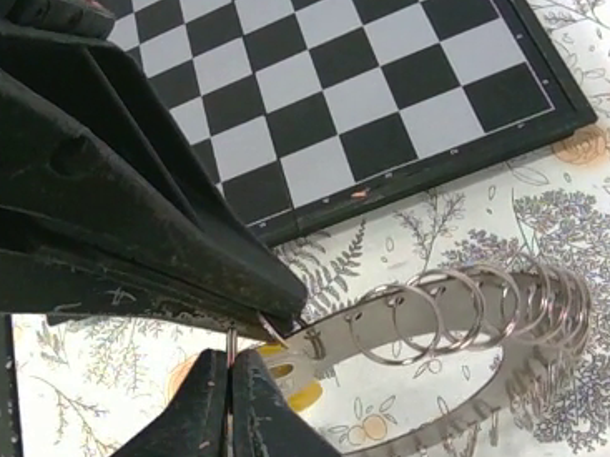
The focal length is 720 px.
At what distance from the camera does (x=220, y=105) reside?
45.2 centimetres

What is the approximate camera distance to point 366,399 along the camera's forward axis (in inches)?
14.00

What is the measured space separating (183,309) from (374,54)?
1.022 feet

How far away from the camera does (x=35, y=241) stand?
0.421 ft

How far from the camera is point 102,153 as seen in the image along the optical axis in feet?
0.409

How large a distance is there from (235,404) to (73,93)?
0.084 metres

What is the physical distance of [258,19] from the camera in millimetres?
480

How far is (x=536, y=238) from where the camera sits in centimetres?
37.4

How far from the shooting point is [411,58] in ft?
1.396

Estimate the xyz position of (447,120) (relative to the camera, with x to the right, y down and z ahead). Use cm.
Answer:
(7.5, -5.7, 39.8)

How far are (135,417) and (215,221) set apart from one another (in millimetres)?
246

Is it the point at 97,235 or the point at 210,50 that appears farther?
the point at 210,50

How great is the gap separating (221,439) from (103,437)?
0.319 m

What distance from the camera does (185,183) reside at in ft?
0.588

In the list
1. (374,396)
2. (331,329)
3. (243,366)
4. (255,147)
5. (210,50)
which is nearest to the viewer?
(243,366)

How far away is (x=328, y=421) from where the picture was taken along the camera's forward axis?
1.167 ft

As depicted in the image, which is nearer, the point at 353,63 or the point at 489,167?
the point at 489,167

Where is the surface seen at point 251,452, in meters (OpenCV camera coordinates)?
(-0.007, 0.028, 0.088)

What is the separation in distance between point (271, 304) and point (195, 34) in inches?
14.25

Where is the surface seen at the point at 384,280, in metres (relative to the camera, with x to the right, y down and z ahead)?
(0.041, 0.028, 0.385)

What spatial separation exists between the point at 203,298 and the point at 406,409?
0.216 meters

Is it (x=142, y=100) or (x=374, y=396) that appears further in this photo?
(x=374, y=396)

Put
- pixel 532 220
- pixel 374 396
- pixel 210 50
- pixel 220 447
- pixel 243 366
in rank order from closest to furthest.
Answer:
1. pixel 220 447
2. pixel 243 366
3. pixel 374 396
4. pixel 532 220
5. pixel 210 50
